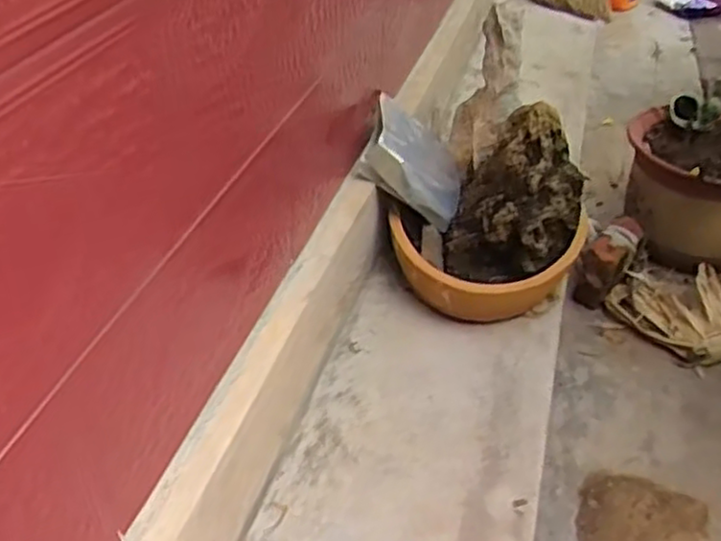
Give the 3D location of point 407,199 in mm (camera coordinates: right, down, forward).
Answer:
(69, -103, 1075)

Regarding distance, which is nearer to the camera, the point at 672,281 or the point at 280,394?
the point at 280,394

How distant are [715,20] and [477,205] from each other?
68.41 inches

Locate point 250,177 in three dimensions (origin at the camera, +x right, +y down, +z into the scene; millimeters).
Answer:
(-108, -91, 727)

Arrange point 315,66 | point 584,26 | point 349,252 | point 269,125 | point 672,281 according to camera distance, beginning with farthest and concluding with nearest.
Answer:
point 584,26, point 672,281, point 349,252, point 315,66, point 269,125

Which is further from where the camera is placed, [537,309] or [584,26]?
[584,26]

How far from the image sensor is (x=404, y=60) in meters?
1.31

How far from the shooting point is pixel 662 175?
1271mm

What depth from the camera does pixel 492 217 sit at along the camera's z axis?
1.04 meters

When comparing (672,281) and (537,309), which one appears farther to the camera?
(672,281)

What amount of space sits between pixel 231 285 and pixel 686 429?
732 millimetres

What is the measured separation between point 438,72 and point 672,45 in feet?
3.67

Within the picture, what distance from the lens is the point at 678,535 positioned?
36.89 inches

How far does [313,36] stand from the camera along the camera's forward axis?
2.691 ft

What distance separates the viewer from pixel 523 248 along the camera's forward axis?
1.03 metres

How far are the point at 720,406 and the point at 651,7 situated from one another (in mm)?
1715

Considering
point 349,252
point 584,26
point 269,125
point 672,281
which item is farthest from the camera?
point 584,26

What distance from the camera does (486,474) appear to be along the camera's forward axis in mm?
858

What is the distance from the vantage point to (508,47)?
105.4 cm

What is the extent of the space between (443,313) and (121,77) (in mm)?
652

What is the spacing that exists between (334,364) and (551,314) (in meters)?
0.34

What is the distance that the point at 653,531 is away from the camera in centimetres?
94.2

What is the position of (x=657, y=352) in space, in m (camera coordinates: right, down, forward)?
(0.477, 0.132, 1.186)
